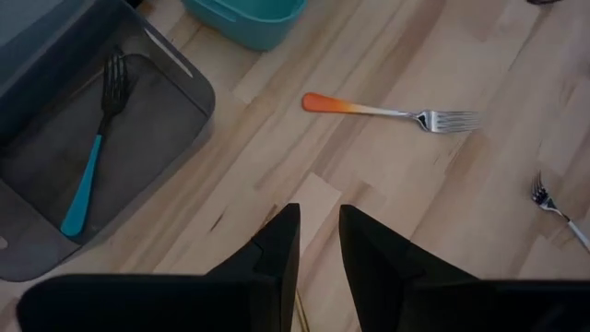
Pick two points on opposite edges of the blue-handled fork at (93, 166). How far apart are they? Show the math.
Physical size ≈ 17.8 cm
Endpoints: (75, 235), (122, 58)
Apparent size = √((122 − 75)² + (235 − 58)²) = 183 px
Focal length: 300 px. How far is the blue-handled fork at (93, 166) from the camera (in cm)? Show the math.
Depth = focal length × physical size / apparent size = 300 × 17.8 / 183 = 29.2 cm
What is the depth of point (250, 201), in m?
0.31
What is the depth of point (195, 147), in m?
0.30
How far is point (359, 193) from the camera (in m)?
0.33
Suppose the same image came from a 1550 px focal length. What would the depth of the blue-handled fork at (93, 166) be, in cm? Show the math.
Depth = focal length × physical size / apparent size = 1550 × 17.8 / 183 = 150.8 cm
